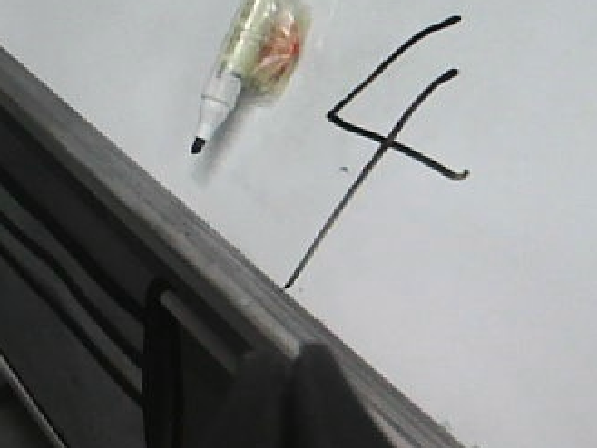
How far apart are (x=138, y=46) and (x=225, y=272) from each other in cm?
15.1

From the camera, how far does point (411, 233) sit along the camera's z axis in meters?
0.341

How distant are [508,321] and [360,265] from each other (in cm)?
6.4

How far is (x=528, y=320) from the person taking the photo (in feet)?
1.007

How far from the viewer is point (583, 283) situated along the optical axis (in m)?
0.301

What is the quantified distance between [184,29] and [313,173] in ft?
0.404

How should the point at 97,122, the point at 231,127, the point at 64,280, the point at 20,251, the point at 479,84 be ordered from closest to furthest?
the point at 479,84 < the point at 231,127 < the point at 97,122 < the point at 64,280 < the point at 20,251

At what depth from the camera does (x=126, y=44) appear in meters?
0.465

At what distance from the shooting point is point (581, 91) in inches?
12.71

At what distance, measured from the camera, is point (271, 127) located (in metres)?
0.393

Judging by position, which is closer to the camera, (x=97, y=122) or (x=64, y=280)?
(x=97, y=122)

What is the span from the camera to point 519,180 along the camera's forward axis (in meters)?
0.325

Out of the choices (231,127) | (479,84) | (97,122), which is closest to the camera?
(479,84)

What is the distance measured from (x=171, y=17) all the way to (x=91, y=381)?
344 millimetres

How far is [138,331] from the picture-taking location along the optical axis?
578 millimetres

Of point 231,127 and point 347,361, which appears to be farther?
point 231,127

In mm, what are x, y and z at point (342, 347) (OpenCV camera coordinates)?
(16, 47, 340)

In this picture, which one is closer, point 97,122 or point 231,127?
point 231,127

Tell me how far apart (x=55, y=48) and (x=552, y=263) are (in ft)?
1.029

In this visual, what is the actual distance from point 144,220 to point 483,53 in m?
0.170

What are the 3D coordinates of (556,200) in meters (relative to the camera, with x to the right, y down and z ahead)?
(0.091, -0.008, 0.315)

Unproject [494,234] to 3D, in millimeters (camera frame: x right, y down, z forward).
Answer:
(71, 4, 323)

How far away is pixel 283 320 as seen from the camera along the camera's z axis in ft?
1.155
